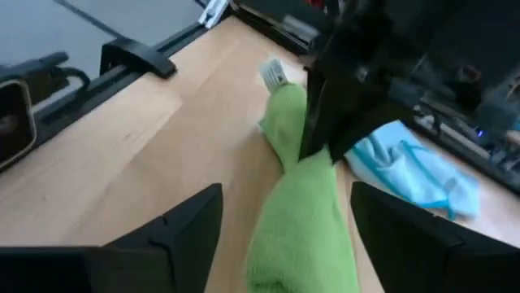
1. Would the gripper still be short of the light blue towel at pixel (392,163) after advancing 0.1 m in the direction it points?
yes
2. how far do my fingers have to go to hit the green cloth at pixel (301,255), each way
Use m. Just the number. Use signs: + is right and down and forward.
[0.009, 0.040, 0.008]
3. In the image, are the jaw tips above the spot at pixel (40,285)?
yes
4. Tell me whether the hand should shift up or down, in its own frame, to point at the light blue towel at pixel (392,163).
down
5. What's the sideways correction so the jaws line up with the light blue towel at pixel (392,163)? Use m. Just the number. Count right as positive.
0.144
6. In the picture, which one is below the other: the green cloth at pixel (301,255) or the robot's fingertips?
the green cloth at pixel (301,255)
